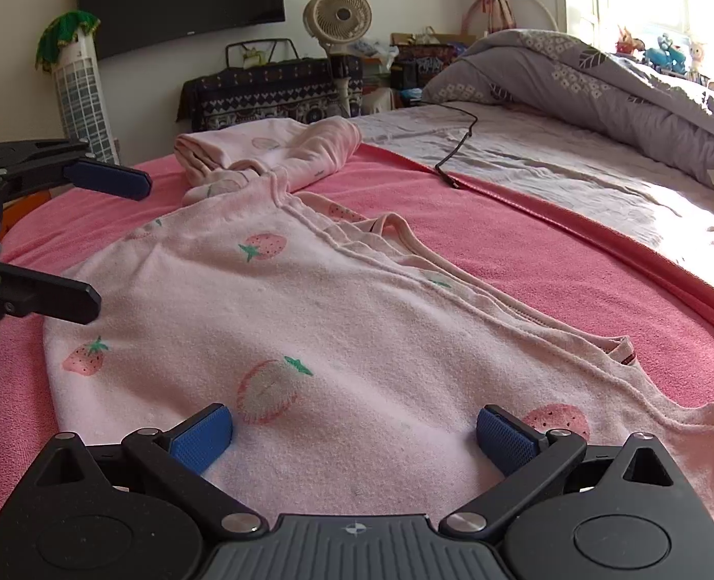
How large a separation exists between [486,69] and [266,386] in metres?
0.997

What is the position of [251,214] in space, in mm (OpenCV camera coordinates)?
(-82, -60, 290)

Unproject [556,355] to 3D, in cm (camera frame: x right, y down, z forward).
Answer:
(9.6, 3.0, 16.5)

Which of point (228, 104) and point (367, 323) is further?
point (228, 104)

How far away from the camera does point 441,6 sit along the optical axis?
6.517 ft

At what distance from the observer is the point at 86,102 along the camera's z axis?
0.941 meters

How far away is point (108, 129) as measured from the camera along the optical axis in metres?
1.057

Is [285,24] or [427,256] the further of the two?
[285,24]

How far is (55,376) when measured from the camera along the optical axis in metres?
0.154

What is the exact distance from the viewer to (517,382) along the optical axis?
15.0 cm

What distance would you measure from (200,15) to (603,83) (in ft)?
4.858

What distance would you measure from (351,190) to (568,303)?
0.236 metres

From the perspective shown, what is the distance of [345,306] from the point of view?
19.5 cm

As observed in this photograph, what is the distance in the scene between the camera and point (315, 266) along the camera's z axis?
0.224 meters

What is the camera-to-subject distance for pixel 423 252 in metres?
0.255

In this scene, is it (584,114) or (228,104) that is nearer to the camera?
(584,114)

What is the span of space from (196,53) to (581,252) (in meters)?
1.691
